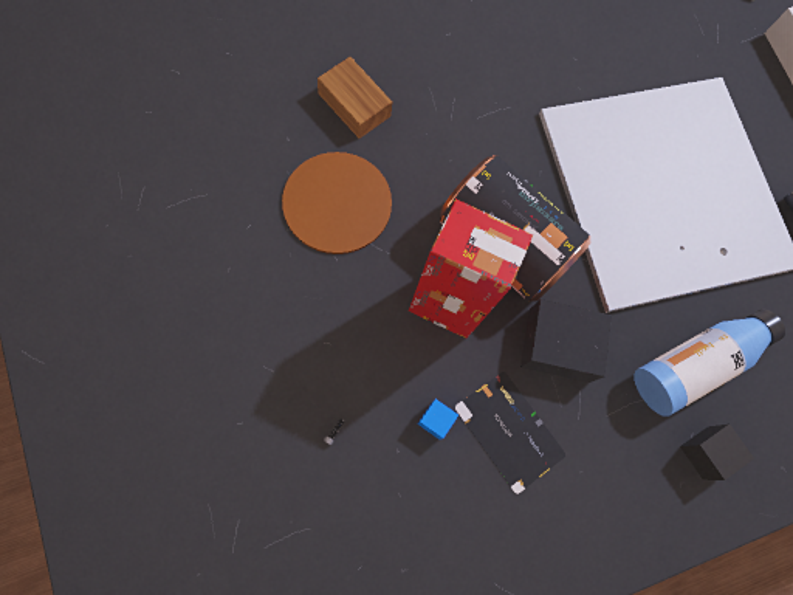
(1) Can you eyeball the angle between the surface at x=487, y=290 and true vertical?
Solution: 0 degrees
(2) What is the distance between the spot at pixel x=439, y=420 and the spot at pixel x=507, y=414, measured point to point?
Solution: 0.065 meters
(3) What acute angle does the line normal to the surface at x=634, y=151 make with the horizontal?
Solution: 90 degrees
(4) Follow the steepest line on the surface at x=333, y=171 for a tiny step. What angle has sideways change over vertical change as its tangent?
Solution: 90 degrees
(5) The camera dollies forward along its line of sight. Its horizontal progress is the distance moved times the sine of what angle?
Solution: 16 degrees
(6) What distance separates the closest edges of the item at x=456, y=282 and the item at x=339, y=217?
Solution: 0.054 meters
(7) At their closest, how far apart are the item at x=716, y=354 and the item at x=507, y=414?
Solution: 0.085 meters
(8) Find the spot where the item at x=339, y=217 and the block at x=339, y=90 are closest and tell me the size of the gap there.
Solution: 0.019 meters
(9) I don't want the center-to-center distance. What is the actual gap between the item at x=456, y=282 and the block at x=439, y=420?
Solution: 0.062 meters
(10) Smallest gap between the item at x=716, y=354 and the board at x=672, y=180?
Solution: 0.033 meters
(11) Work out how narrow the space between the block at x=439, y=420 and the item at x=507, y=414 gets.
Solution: 0.005 meters
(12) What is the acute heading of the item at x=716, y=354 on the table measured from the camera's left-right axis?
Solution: 28 degrees
